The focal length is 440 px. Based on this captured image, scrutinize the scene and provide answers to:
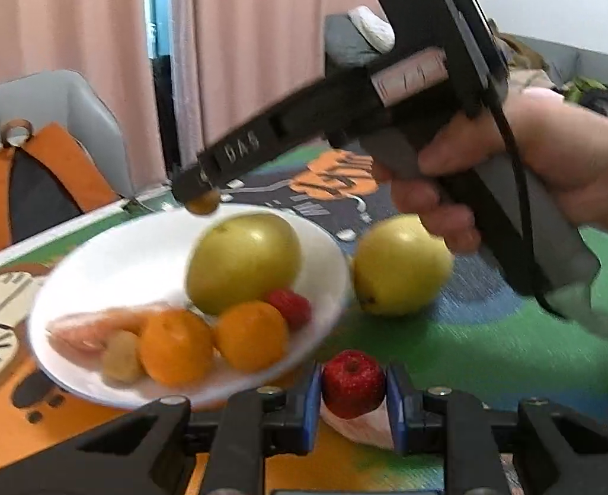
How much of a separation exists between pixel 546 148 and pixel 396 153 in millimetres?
68

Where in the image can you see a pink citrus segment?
(361, 429)

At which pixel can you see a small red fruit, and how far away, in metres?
(293,307), 0.250 metres

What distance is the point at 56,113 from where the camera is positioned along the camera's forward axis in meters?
0.703

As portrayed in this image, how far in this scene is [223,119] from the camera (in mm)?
1740

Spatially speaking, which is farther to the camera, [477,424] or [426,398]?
[426,398]

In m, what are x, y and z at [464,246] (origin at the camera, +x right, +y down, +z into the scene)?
(0.074, -0.001, 0.194)

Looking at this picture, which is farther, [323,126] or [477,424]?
[323,126]

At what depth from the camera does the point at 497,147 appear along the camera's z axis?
168 millimetres

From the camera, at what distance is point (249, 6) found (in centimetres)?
161.1

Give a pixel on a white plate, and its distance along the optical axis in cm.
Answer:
(82, 281), 28.4 cm

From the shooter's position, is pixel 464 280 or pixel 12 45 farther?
pixel 12 45

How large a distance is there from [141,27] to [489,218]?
1.513 metres

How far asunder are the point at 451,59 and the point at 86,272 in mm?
272

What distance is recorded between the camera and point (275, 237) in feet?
0.881

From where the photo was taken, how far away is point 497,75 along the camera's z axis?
14.9 cm

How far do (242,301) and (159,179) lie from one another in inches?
58.10

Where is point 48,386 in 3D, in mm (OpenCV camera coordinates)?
(-164, 84, 235)

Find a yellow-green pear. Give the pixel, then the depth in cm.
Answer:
(242,263), 25.3 cm

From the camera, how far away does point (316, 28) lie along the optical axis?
194.2cm

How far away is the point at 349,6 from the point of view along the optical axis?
2102 millimetres
